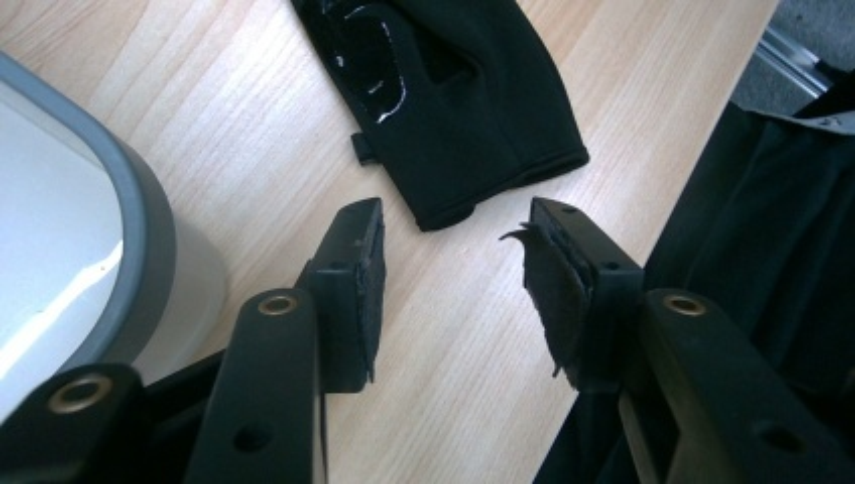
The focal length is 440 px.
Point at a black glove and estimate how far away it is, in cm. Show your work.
Location: (440, 67)
Edge pixels: (357, 118), (539, 42)
Apparent size = √((539 − 357)² + (118 − 42)²) = 197 px
Real size ≈ 8.9 cm
Depth = focal length × real size ÷ apparent size = 440 × 8.9 ÷ 197 = 19.9 cm
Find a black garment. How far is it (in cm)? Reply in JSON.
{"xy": [755, 247], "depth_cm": 22.1}
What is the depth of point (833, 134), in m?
0.255
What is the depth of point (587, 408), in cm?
22.2
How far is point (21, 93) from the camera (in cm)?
8.9
